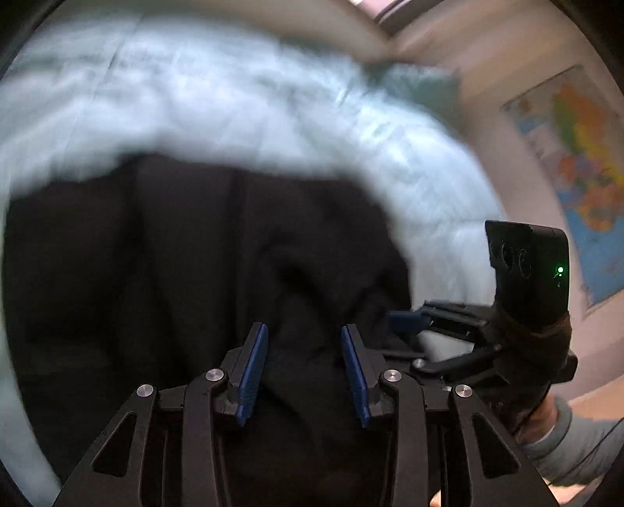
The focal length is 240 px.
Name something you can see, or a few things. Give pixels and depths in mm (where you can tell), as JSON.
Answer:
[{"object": "black garment", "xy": [195, 254]}, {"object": "wall map", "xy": [577, 164]}, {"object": "pale blue bedsheet", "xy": [234, 101], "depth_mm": 318}]

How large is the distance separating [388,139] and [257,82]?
0.370m

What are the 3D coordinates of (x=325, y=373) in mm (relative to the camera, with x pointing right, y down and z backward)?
(11, 69, -143)

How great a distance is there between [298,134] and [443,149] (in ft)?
1.632

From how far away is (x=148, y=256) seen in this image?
0.519ft

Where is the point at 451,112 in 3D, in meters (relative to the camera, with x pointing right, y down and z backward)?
(0.516, -0.550, -0.624)

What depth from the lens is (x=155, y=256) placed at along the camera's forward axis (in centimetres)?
16.0

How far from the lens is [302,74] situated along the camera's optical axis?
0.452 meters

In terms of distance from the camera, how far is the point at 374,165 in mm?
479

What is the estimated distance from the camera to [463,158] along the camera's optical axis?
597mm

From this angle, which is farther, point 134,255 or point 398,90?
point 398,90

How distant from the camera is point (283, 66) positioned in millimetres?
423

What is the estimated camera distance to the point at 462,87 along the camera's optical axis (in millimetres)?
633

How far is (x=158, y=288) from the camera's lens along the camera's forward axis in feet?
0.502

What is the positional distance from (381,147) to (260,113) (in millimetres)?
320

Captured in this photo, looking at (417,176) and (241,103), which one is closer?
(241,103)

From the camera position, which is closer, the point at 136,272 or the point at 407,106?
the point at 136,272

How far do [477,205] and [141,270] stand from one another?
2.515ft
